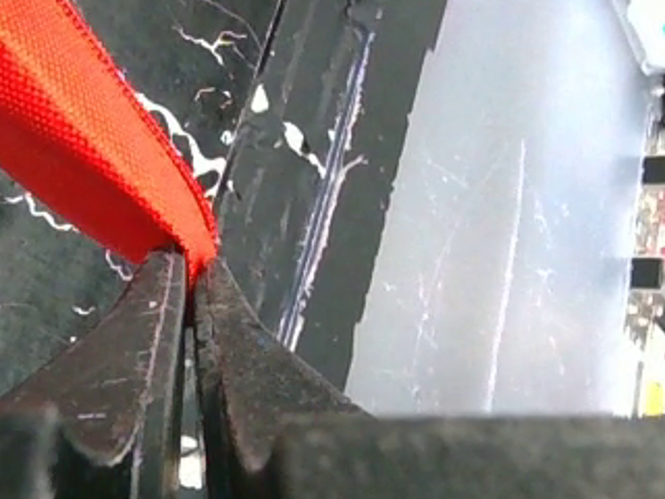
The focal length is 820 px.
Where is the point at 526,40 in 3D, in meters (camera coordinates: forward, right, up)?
(0.620, 0.142, 0.155)

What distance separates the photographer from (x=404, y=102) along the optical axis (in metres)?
0.48

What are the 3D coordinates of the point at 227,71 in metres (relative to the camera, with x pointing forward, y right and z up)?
(0.359, -0.047, 0.080)

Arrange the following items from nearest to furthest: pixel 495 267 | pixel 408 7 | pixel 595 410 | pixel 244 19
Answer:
pixel 244 19 → pixel 408 7 → pixel 495 267 → pixel 595 410

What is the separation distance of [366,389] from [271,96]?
166 mm

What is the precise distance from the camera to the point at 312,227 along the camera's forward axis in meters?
0.41

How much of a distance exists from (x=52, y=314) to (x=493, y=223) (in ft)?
1.17

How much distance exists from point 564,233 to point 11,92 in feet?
1.96

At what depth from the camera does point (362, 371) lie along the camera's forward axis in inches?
17.52

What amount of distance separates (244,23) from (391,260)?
0.542ft

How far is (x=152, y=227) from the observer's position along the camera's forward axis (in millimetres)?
132

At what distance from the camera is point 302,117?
405 mm

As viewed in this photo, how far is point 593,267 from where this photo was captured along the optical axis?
721mm

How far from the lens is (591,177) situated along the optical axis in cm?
72.1

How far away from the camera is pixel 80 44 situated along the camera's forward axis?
0.413 feet

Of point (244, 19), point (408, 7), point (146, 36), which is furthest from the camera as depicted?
point (408, 7)

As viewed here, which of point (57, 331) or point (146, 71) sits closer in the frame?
point (57, 331)

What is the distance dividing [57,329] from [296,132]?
0.539 feet

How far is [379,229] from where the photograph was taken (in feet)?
1.50

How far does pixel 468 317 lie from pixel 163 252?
0.42 m

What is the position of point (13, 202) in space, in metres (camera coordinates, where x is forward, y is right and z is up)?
(0.271, -0.111, 0.016)

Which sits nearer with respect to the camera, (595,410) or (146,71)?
(146,71)

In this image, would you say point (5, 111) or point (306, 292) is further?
point (306, 292)
